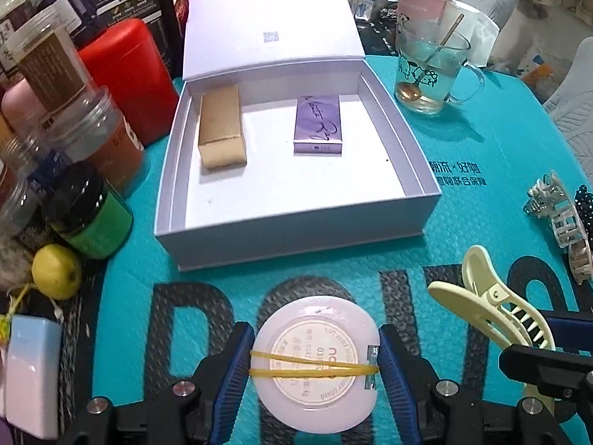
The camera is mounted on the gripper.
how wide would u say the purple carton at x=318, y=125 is ~5.0cm.
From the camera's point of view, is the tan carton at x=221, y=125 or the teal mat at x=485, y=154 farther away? The teal mat.
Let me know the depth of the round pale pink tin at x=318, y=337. ~11.2cm.
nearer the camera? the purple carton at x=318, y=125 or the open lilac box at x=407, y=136 The open lilac box.
